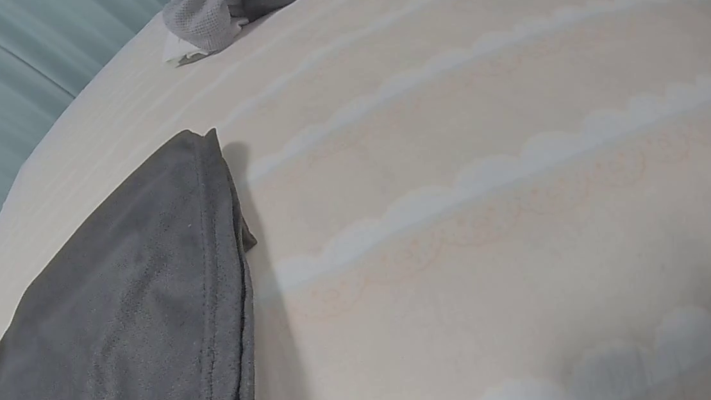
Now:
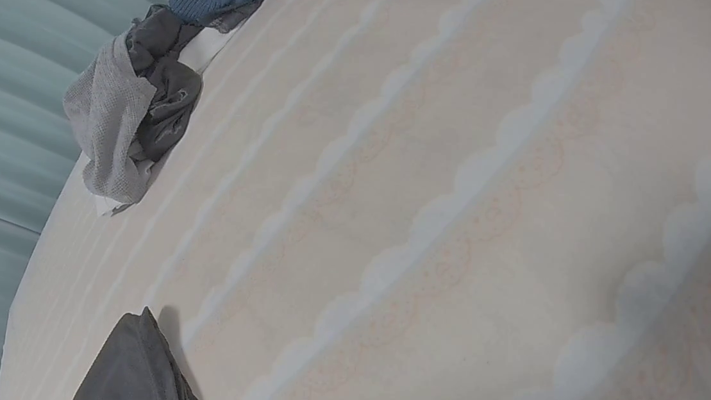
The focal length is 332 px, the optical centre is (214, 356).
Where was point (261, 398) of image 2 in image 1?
[361, 242]
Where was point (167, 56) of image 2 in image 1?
out of view
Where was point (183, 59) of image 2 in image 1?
out of view
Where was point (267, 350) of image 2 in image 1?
[381, 191]
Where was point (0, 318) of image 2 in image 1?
[9, 179]
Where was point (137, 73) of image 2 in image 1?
out of view
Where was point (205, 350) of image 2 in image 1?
[283, 186]
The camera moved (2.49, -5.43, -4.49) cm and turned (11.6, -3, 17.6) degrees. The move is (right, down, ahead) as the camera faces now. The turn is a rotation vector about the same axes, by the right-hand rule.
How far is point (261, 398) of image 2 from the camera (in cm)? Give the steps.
Match in image 1: (361, 242)
Lens distortion: too large to triangulate
Estimated depth ≈ 16.2 cm
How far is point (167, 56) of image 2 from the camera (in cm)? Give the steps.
Match in image 1: out of view, so can't triangulate
Estimated depth ≈ 32.7 cm
